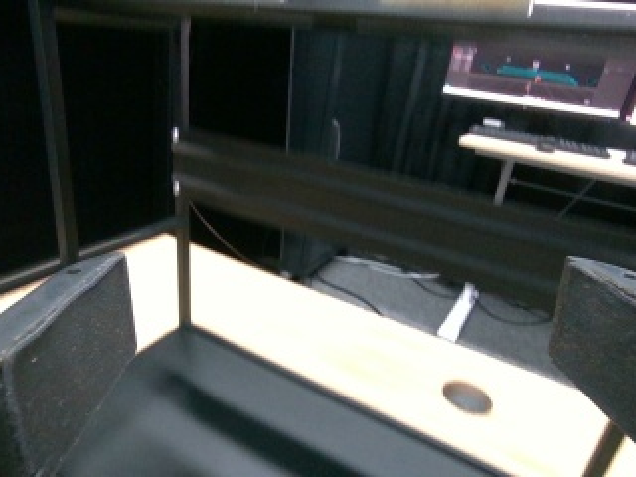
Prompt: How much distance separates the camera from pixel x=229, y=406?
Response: 0.31 meters

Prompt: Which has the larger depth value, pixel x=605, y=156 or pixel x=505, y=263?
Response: Pixel x=605, y=156

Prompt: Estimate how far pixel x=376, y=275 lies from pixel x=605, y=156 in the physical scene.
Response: 1.16 meters

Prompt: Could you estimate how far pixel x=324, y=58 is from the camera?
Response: 1.67 meters

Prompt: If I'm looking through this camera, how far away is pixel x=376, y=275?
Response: 2.32 meters

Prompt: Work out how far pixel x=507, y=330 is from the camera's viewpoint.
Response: 1.96 meters

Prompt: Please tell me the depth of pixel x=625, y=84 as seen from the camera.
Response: 1.62 meters

